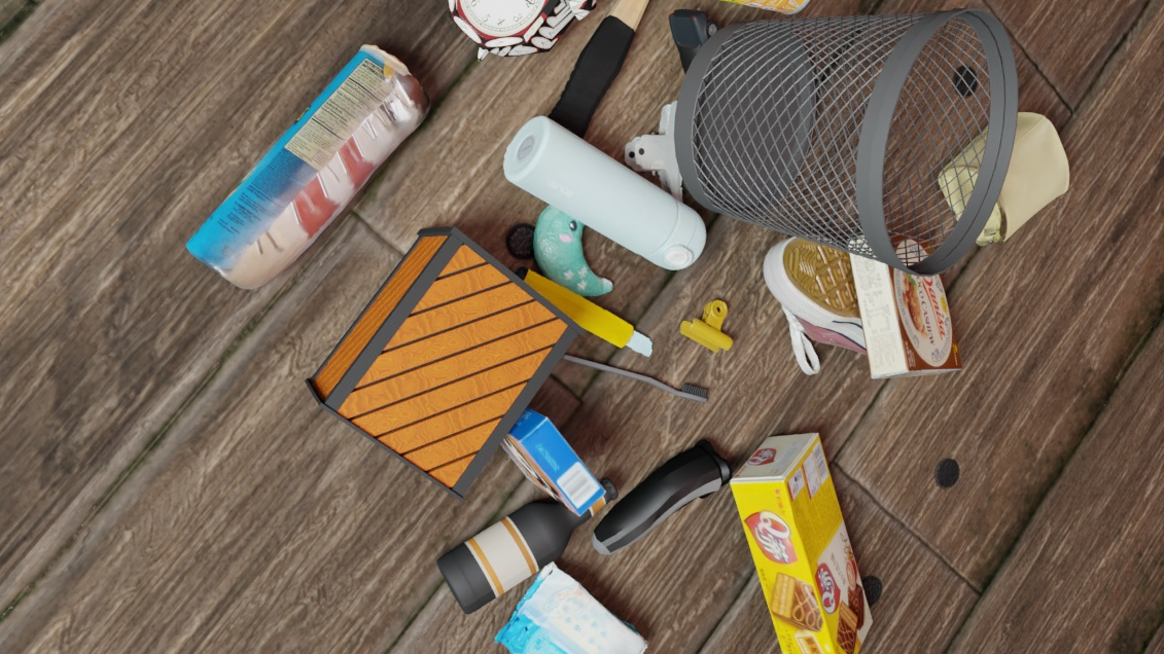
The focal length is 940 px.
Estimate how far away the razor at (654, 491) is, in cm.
94.9
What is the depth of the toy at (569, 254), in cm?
90.8
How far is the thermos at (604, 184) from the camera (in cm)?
87.5
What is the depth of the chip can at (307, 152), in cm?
79.7
